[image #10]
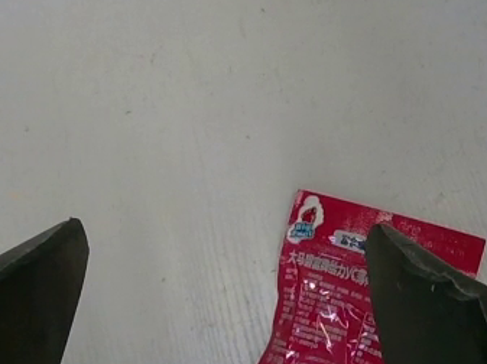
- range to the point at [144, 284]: 30 centimeters
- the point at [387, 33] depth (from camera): 29 centimeters
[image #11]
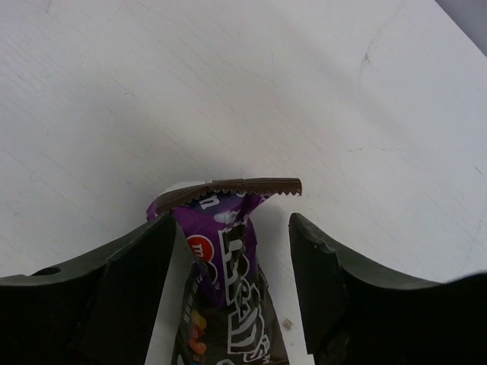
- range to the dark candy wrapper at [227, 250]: 11 centimeters
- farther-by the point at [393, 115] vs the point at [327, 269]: 9 centimeters
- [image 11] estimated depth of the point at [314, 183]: 17 centimeters
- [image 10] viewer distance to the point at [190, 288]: 29 centimeters
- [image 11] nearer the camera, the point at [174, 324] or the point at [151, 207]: the point at [151, 207]
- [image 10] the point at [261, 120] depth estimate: 30 centimeters
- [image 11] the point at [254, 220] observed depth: 16 centimeters
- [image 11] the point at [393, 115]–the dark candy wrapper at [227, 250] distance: 14 centimeters
